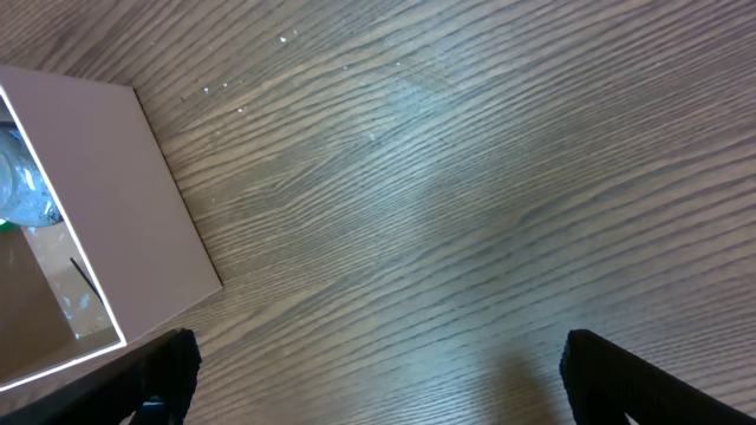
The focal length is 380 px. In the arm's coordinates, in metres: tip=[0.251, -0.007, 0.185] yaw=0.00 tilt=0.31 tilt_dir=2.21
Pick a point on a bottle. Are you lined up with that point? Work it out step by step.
Bottle: pixel (30, 210)
Going straight down, the gripper lands at: (426, 211)
Offset right in the image ~ -0.234 m
Offset up in the image ~ 0.010 m
Image right, in the arm's axes = (cos(yaw), sin(yaw)) = (cos(0.00), sin(0.00)) = (1.000, 0.000)
Image up, in the arm's axes = (-sin(yaw), cos(yaw)) = (0.000, 1.000)
Move = offset right * image right + offset up * image up = -0.234 * (1.000, 0.000) + 0.010 * (0.000, 1.000) = (-0.234, 0.010) m
Target = tip + move = (0.251, -0.007) + (-0.234, 0.010) = (0.017, 0.003) m
Length of the move = sqrt((-0.234)**2 + 0.010**2) = 0.234 m
Lined up (within 0.02 m)? 0.234 >= 0.02, so no
